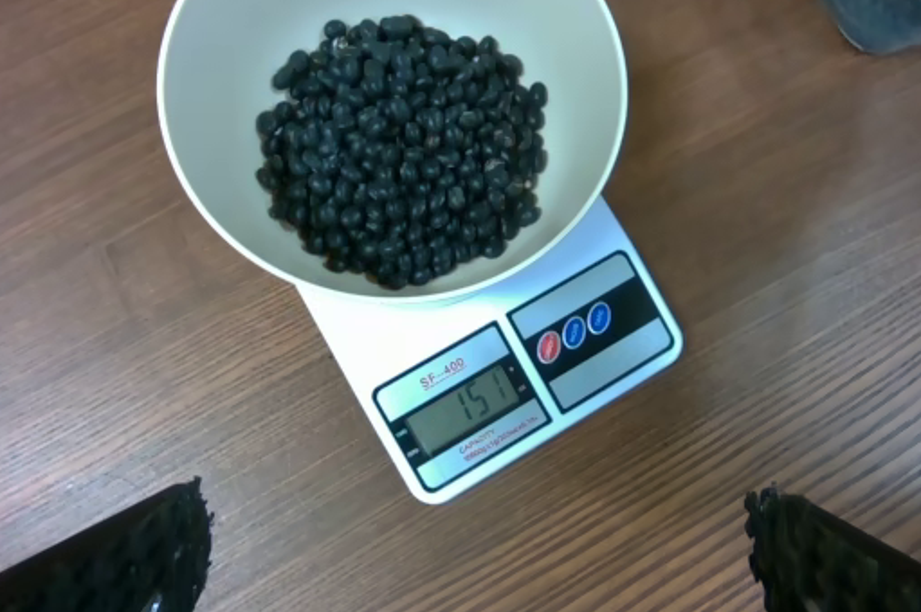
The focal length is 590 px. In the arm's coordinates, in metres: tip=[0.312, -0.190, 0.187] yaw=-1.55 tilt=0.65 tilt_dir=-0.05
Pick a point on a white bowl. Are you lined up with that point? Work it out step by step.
White bowl: at (586, 78)
Going straight down, the gripper lands at: (470, 457)
Offset right in the picture ≈ 0.045 m
Offset up in the picture ≈ 0.156 m
Picture right, in the arm's axes = (cos(yaw), sin(yaw)) = (cos(-1.55), sin(-1.55)) = (0.021, -1.000)
Picture up, in the arm's axes = (-sin(yaw), cos(yaw)) = (1.000, 0.021)
Move = offset right × picture right + offset up × picture up = 0.045 × (0.021, -1.000) + 0.156 × (1.000, 0.021) = (0.157, -0.042) m
Target = tip + move = (0.312, -0.190) + (0.157, -0.042) = (0.469, -0.232) m
Distance to move = √(0.157² + (-0.042)²) = 0.163 m
Lined up (within 0.02 m)? 0.163 ≥ 0.02, so no
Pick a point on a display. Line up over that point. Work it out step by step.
Display: at (464, 405)
Going straight down, the gripper lands at: (470, 457)
Offset right in the picture ≈ -0.003 m
Offset up in the picture ≈ 0.024 m
Picture right, in the arm's axes = (cos(yaw), sin(yaw)) = (cos(-1.55), sin(-1.55)) = (0.021, -1.000)
Picture up, in the arm's axes = (-sin(yaw), cos(yaw)) = (1.000, 0.021)
Move = offset right × picture right + offset up × picture up = -0.003 × (0.021, -1.000) + 0.024 × (1.000, 0.021) = (0.024, 0.004) m
Target = tip + move = (0.312, -0.190) + (0.024, 0.004) = (0.336, -0.186) m
Distance to move = √(0.024² + 0.004²) = 0.024 m
Lined up before the move (within 0.02 m)? 0.024 ≥ 0.02, so no
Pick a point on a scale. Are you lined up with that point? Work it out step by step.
Scale: at (528, 377)
Going straight down, the gripper lands at: (470, 457)
Offset right in the picture ≈ 0.028 m
Offset up in the picture ≈ 0.037 m
Picture right, in the arm's axes = (cos(yaw), sin(yaw)) = (cos(-1.55), sin(-1.55)) = (0.021, -1.000)
Picture up, in the arm's axes = (-sin(yaw), cos(yaw)) = (1.000, 0.021)
Move = offset right × picture right + offset up × picture up = 0.028 × (0.021, -1.000) + 0.037 × (1.000, 0.021) = (0.038, -0.027) m
Target = tip + move = (0.312, -0.190) + (0.038, -0.027) = (0.350, -0.217) m
Distance to move = √(0.038² + (-0.027)²) = 0.047 m
Lined up (within 0.02 m)? 0.047 ≥ 0.02, so no
